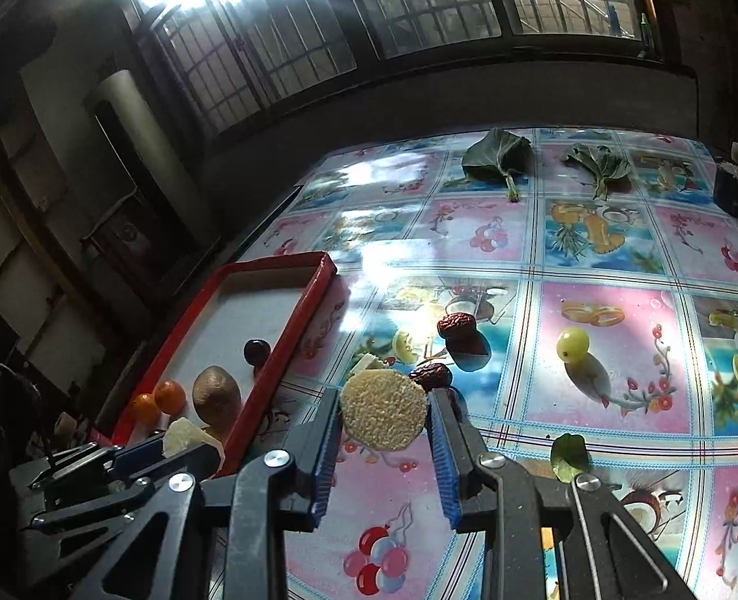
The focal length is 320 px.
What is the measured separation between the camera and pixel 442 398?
0.110 m

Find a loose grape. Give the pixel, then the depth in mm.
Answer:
(573, 344), 179 mm

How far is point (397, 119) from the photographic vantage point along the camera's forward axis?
1.227 meters

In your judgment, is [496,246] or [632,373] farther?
[496,246]

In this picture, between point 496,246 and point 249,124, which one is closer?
point 496,246

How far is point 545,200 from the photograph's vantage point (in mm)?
328

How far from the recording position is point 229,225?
2021 millimetres

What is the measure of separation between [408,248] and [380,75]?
4.141ft

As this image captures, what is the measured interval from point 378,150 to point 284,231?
0.254 metres

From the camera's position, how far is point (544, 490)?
0.210ft

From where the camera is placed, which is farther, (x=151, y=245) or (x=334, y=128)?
(x=151, y=245)

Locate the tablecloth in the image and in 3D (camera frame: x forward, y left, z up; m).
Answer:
(617, 393), at (0.158, -0.162, -0.059)

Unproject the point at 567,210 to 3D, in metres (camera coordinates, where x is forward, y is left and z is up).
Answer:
(0.302, -0.220, 0.104)

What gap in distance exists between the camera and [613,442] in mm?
139

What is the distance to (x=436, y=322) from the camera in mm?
261

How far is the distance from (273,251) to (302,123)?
1.245 metres

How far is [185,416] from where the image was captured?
28.5 cm

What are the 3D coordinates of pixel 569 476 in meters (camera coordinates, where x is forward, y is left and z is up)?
(0.135, -0.112, -0.098)

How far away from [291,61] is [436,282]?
68.49 inches
